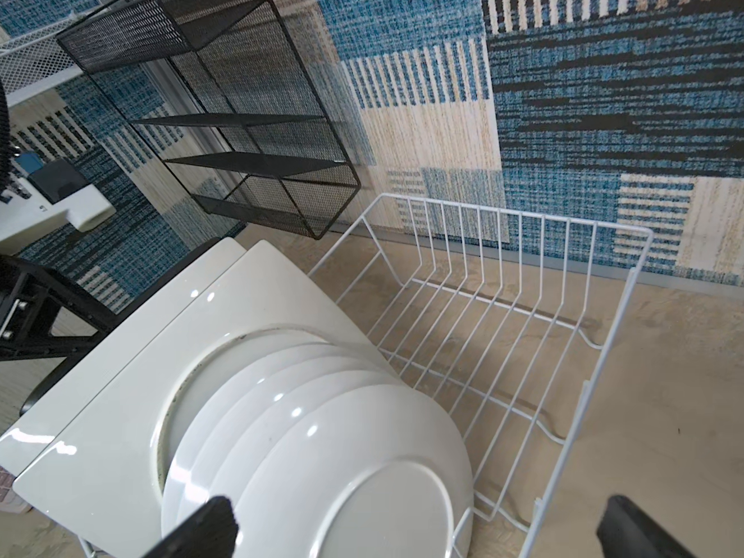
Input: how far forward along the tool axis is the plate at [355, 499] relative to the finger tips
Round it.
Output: For the fingertips to be even with the plate at [355, 499], the arm must advance 8 cm.
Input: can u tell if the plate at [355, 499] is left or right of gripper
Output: Compared with the jaws, the plate at [355, 499] is off to the left.
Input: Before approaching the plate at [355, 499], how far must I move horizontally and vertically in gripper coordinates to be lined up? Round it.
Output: The sideways and vertical offset from the gripper's axis to the plate at [355, 499] is 3 cm to the left and 10 cm down.
